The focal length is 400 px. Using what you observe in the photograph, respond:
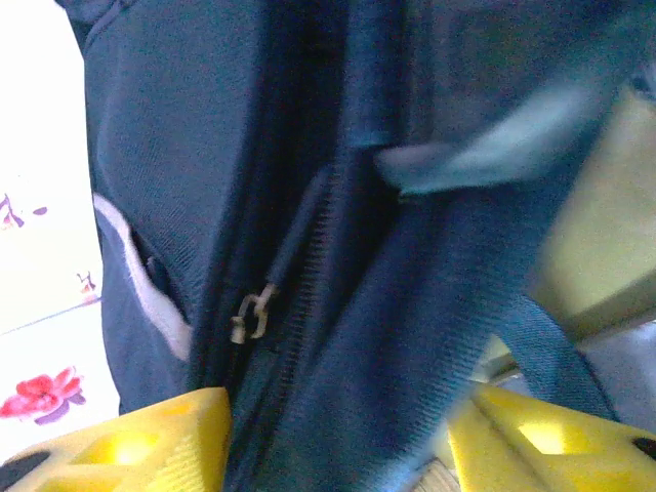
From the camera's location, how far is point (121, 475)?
5.8 cm

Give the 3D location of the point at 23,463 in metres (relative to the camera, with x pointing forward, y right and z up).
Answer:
(0.062, -0.048, -0.034)

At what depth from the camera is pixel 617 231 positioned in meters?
0.117

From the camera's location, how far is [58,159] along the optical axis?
46.5 cm

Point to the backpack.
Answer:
[410, 338]

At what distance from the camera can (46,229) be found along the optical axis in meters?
0.543

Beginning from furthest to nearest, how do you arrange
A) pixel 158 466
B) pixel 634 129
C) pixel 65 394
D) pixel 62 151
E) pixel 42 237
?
pixel 65 394 → pixel 42 237 → pixel 62 151 → pixel 634 129 → pixel 158 466

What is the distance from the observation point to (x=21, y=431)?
614 mm

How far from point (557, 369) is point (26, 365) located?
2.647 feet

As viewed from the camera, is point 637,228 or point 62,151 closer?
point 637,228

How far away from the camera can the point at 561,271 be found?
132mm

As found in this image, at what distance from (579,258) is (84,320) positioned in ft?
2.696

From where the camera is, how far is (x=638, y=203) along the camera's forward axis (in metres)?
0.111

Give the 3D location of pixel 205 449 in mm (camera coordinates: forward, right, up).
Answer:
(80, -25, -41)

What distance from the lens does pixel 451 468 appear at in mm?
200

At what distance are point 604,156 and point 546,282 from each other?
0.045 m

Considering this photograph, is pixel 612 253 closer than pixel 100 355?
Yes

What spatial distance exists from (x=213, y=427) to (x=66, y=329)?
78.3 centimetres
